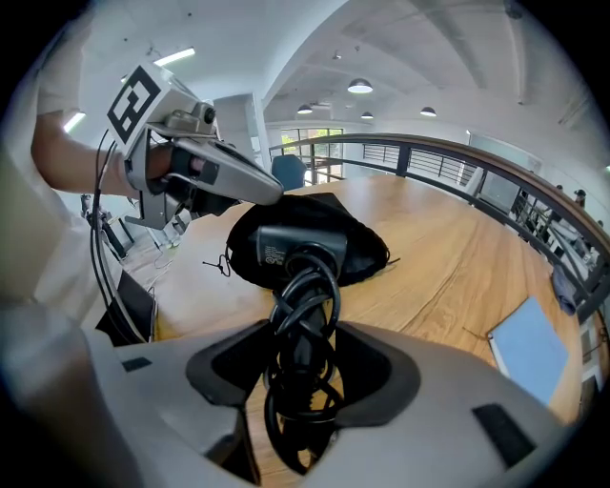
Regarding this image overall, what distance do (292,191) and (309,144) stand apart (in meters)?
1.46

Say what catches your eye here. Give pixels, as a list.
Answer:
- hair dryer [292,251]

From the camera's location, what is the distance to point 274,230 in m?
0.14

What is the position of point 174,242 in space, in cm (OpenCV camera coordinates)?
(-215.2, -11.3, 191.8)

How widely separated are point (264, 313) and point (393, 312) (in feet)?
0.51

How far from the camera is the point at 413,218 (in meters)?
0.30

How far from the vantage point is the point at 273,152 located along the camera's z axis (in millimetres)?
3203

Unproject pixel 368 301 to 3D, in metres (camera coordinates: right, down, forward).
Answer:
(0.079, 0.065, 0.163)

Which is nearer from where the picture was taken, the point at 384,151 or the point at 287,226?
the point at 287,226

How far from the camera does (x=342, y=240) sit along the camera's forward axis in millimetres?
145

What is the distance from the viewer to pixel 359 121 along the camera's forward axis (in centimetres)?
443.2

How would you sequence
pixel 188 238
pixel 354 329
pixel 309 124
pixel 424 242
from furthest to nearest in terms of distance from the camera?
pixel 309 124 > pixel 188 238 > pixel 424 242 > pixel 354 329

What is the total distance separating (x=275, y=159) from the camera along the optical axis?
1411 mm

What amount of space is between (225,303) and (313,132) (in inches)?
249.12

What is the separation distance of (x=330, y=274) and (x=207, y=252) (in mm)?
282

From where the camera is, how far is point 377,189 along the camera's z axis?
19.00 inches

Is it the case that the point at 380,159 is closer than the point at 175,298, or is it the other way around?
the point at 175,298

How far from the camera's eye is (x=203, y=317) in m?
0.16
